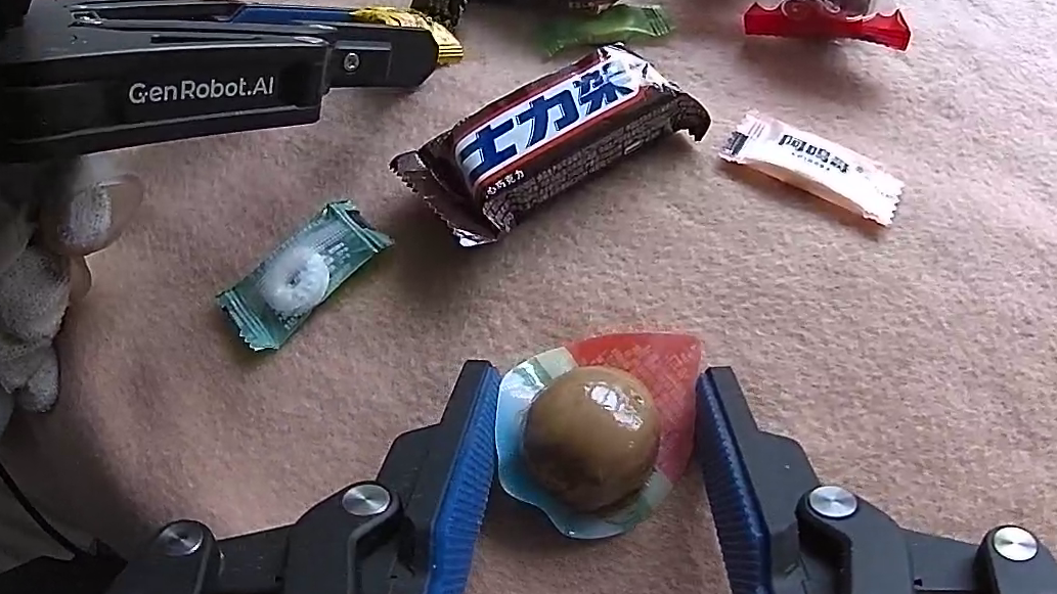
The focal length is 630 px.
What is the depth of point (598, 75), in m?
0.164
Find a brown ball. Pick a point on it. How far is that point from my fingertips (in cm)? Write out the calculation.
Where the fingertips would meet: pixel (595, 396), depth ~ 12.9 cm
Brown ball: pixel (595, 422), depth ~ 10.9 cm
Forward = object depth - fingertip depth = 10.9 - 12.9 = -2.0 cm
Right of the fingertips ~ 0.0 cm
Down from the fingertips ~ -0.1 cm
Straight-line distance = sqrt(forward**2 + right**2 + down**2) = sqrt((-2.0)**2 + 0.0**2 + (-0.1)**2) = 2.0 cm
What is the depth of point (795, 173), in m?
0.159
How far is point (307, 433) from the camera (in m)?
0.127
